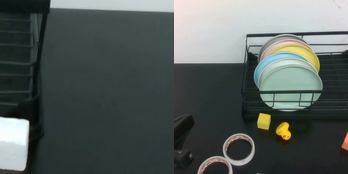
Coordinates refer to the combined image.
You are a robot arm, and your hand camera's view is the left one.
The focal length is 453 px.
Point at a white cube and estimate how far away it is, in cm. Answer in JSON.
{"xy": [7, 143], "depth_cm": 31.7}
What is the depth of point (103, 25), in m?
0.51
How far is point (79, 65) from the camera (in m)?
0.45
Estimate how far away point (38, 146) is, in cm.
35.1
